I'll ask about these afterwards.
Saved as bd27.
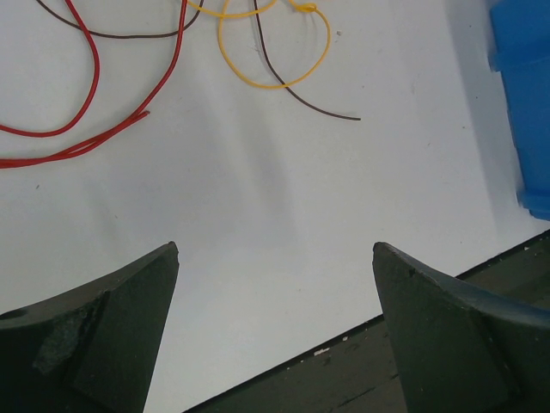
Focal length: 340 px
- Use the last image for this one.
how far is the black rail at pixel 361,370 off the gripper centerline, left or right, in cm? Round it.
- right by 8 cm
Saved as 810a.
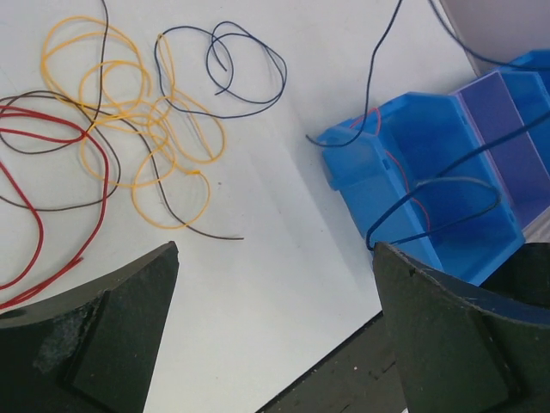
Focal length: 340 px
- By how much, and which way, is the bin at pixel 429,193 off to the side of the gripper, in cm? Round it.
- right by 23 cm
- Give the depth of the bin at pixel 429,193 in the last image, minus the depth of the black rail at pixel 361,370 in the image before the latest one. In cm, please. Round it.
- 18 cm
